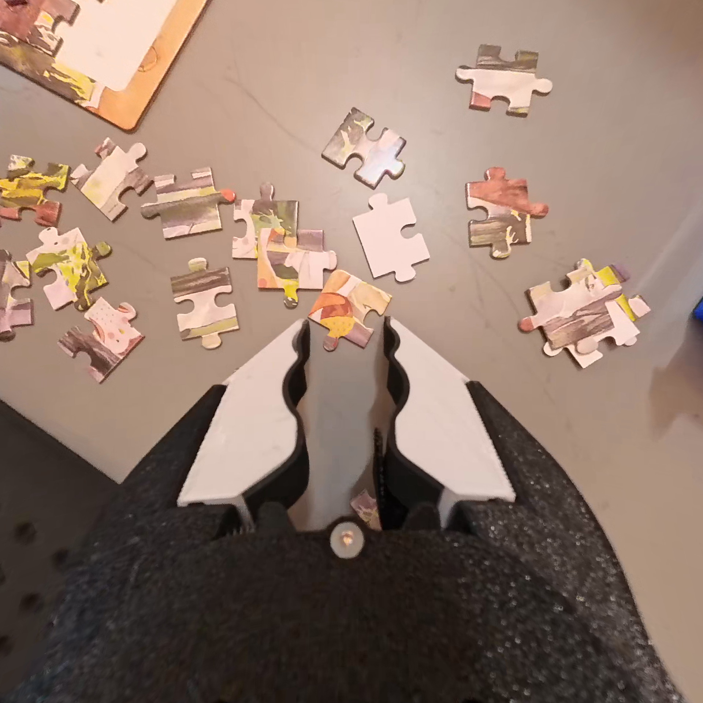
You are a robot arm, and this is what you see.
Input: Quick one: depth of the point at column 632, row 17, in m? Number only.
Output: 0.158
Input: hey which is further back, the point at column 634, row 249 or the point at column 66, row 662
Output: point at column 634, row 249
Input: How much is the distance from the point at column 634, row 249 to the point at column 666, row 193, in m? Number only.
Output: 0.034
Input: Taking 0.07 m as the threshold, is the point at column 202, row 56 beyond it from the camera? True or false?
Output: True.
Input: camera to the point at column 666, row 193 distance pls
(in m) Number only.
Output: 0.155
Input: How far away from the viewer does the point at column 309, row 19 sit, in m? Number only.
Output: 0.160
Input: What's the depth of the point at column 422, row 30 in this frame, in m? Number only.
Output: 0.160
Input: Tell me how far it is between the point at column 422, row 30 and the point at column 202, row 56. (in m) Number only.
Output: 0.120
